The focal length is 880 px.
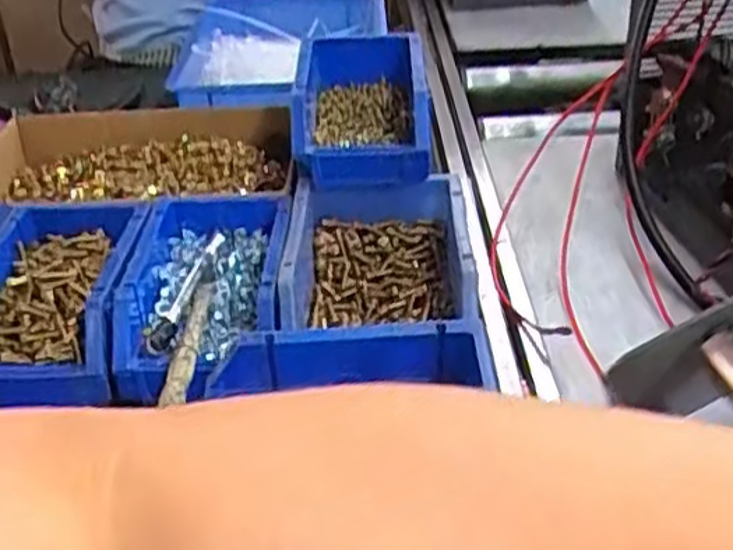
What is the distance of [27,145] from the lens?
779 millimetres

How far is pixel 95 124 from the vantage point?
30.67 inches

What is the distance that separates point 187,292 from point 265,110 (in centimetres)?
26.6

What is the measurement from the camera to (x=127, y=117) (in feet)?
2.51

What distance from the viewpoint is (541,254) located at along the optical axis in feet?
2.47

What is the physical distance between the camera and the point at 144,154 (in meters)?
0.77

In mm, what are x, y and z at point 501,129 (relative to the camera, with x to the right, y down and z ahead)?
(148, -160, 964)

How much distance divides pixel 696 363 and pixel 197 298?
418 mm

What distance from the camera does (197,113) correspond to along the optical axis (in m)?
0.79

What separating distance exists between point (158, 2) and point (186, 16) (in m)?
0.06

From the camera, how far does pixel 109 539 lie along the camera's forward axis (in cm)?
16.9

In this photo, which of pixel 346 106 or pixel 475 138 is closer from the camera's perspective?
pixel 346 106

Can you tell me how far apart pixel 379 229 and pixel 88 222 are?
213mm

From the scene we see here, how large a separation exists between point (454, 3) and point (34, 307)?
0.87 m

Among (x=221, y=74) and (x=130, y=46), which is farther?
(x=130, y=46)

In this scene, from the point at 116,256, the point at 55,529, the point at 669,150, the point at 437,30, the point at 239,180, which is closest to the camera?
the point at 55,529

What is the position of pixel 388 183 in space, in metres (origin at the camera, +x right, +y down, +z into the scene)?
(0.016, -0.067, 0.650)

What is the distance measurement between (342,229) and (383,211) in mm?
36

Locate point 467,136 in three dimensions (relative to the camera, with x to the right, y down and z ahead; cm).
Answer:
(10.7, -14.8, 94.2)

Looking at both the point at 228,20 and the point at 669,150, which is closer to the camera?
the point at 669,150

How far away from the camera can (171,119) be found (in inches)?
31.05

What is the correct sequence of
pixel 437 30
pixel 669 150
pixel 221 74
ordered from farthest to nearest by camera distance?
pixel 437 30
pixel 221 74
pixel 669 150

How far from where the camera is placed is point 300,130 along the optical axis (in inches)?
25.37
